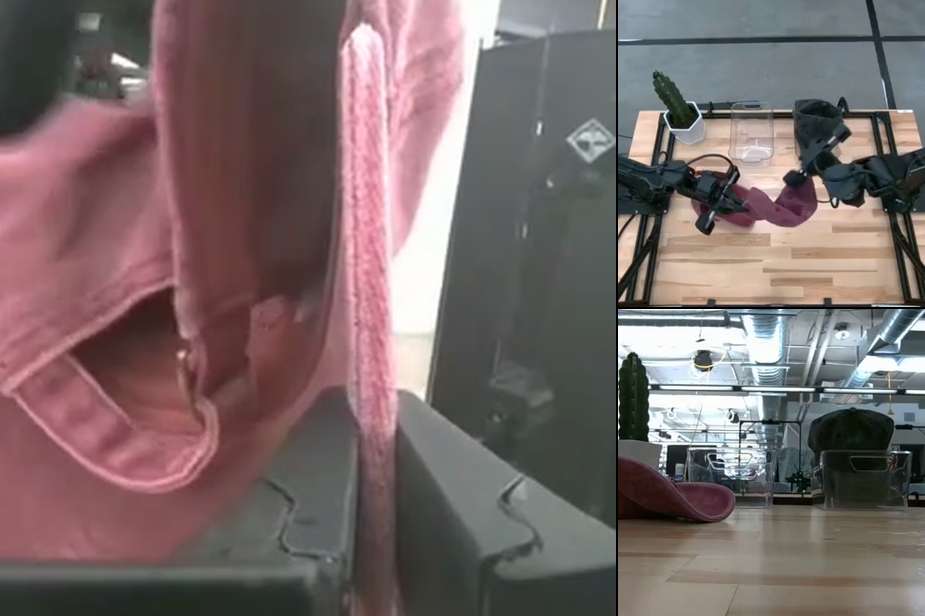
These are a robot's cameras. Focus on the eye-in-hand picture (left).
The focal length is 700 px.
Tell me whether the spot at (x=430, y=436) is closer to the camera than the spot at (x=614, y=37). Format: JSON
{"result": true}
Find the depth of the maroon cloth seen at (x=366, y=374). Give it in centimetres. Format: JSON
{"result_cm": 9.1}
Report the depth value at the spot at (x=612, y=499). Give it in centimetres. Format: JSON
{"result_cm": 234.1}
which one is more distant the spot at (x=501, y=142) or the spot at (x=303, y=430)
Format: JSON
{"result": "spot at (x=501, y=142)"}
